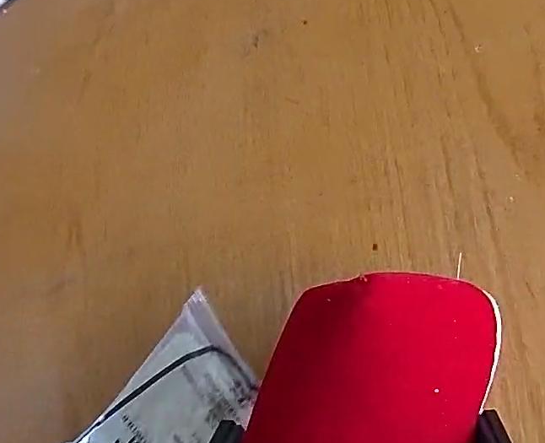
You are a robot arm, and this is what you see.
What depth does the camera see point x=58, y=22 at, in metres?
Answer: 0.308 metres.
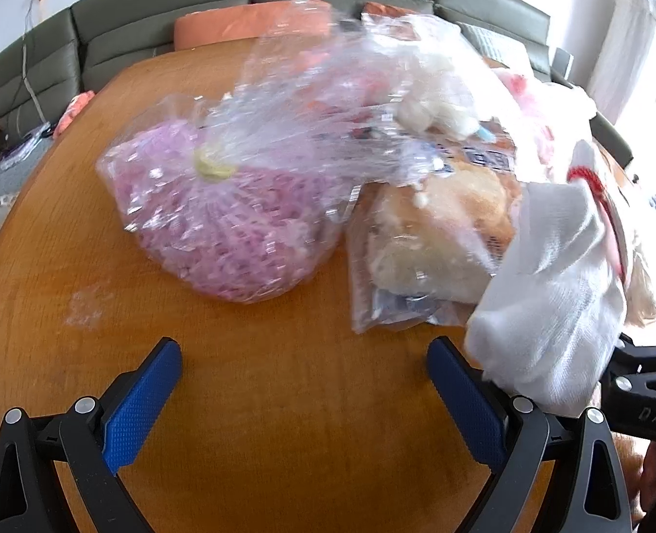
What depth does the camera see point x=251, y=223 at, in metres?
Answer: 0.107 metres.
